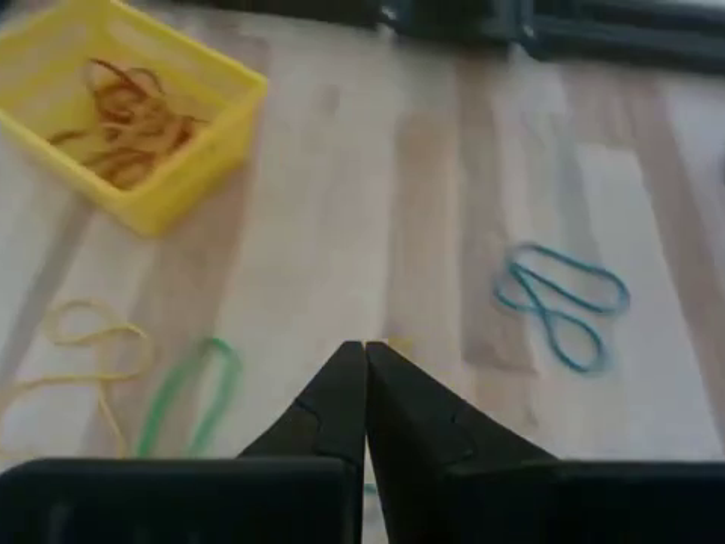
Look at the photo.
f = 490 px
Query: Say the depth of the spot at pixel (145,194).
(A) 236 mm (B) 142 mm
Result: A
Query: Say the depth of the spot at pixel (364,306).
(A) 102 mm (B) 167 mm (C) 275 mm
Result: C
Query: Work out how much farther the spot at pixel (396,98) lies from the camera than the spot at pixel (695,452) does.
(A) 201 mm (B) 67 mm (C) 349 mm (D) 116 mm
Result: D
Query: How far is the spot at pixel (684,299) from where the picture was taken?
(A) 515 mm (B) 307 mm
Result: B
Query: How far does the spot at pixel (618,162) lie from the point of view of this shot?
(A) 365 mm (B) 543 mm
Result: A
